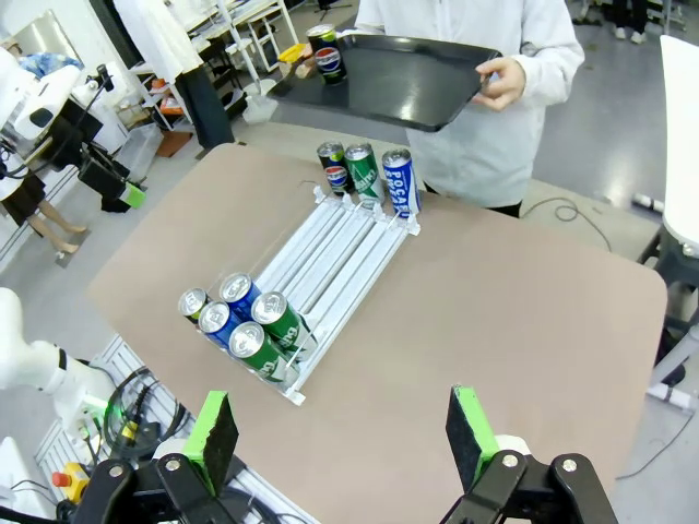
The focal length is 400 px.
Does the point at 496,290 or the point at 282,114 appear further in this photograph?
the point at 282,114

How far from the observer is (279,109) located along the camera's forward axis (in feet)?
9.484

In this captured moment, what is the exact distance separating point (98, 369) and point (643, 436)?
70.75 inches

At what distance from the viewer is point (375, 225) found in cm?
74.3

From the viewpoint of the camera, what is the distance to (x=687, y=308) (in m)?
1.235

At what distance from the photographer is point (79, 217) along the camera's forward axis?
2986 millimetres

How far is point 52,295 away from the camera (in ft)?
8.064

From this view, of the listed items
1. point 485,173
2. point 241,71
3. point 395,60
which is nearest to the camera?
point 395,60

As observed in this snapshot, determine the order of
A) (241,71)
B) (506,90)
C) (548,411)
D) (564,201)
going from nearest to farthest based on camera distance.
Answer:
(548,411), (506,90), (564,201), (241,71)

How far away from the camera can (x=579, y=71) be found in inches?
92.99

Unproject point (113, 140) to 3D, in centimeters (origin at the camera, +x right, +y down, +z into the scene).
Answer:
(-243.7, -136.1, 339.4)

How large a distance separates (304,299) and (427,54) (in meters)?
0.500

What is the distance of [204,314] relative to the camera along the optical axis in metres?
0.546

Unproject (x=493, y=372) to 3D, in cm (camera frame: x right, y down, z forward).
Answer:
(20.5, 14.4, 53.3)

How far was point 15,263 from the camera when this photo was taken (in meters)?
3.049

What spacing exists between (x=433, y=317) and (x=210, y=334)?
0.338 m

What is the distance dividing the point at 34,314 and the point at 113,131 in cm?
201.8

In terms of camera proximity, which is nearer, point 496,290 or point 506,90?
point 506,90

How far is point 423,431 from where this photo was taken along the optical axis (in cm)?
51.3

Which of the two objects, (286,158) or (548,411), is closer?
(548,411)

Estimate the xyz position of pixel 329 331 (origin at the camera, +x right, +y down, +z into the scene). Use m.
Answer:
(-0.034, 0.094, 0.632)

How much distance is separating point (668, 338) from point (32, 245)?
4936 millimetres

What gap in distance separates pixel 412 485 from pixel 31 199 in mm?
3026
